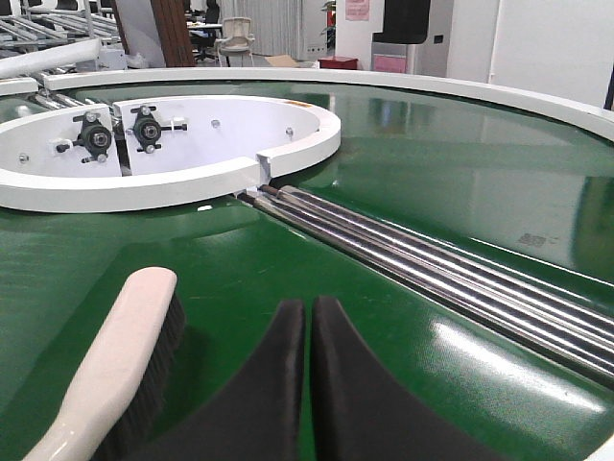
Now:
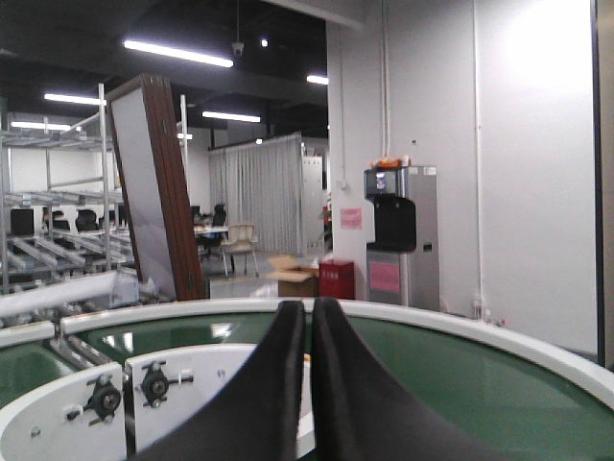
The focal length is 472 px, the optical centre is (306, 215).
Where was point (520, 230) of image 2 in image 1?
[542, 18]
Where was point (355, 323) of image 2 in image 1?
[355, 88]
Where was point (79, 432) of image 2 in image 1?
[72, 167]
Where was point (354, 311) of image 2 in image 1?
[355, 79]
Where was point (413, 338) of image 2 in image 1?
[417, 100]
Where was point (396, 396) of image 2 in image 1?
on the gripper
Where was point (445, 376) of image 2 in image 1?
[447, 125]
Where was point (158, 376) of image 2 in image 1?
[149, 120]
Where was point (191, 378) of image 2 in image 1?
[184, 127]
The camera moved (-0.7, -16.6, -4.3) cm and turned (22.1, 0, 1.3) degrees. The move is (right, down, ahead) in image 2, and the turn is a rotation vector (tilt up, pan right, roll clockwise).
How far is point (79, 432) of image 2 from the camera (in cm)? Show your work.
In image 1: (72, 167)
Lens distortion: small
Without the rotation = (72, 167) rotated by (-22.1, 0, -1.3) degrees = (64, 359)
Shift in y = 359 - 432 = -73 px
Pixels from centre = 359 - 215 = 144 px
Depth = (focal length * move down - pixels from centre * move ahead) / shift = (472 * (-16.6) - 144 * (-4.3)) / (-73) = (-7835.2 - (-619.2)) / (-73) = -7216 / (-73) = 98.8 cm
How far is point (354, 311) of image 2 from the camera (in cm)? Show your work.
In image 1: (355, 79)
Lens distortion: small
Without the rotation = (355, 79) rotated by (-22.1, 0, -1.3) degrees = (352, 264)
Shift in y = 264 - 311 = -47 px
Pixels from centre = 264 - 215 = 49 px
Depth = (focal length * move down - pixels from centre * move ahead) / shift = (472 * (-16.6) - 49 * (-4.3)) / (-47) = (-7835.2 - (-210.7)) / (-47) = -7624.5 / (-47) = 162.2 cm
